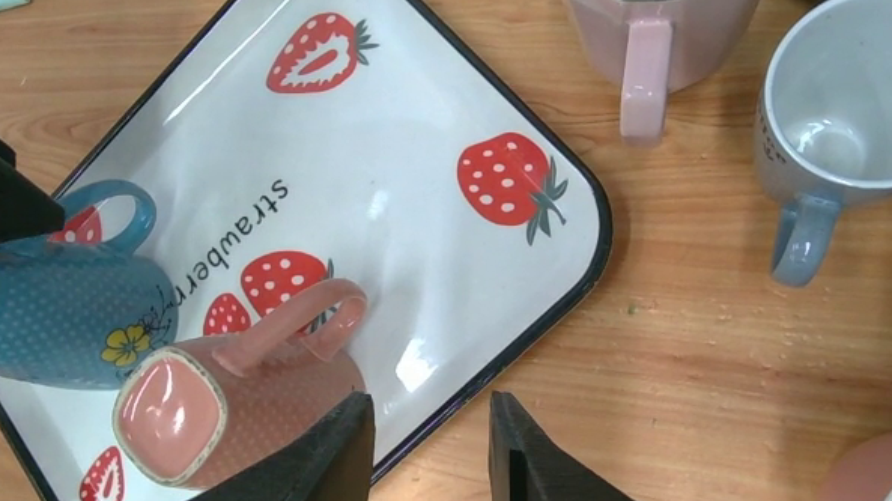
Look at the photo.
1. If the camera rolled a full turn around its lens axis, which side of the image would the blue mug near [42, 310] be on, right or left? Return JSON.
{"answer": "left"}
2. On a centred gripper, which side is a bumper pad against the blue mug near [42, 310] least needed, right or left? Return JSON.
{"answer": "right"}
3. In the picture, is moving to the pink mug near [224, 393] from the centre a move towards or away from the left edge? Return JSON.
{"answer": "towards"}
